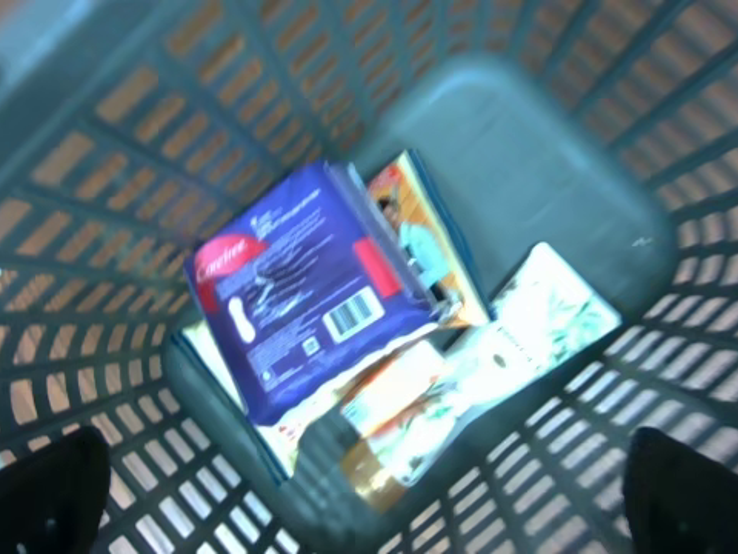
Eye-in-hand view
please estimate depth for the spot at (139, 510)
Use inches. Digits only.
10.8
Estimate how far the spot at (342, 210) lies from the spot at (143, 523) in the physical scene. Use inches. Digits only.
8.2
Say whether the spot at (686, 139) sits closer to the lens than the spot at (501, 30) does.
yes
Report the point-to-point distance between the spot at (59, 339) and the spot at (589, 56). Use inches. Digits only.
13.8
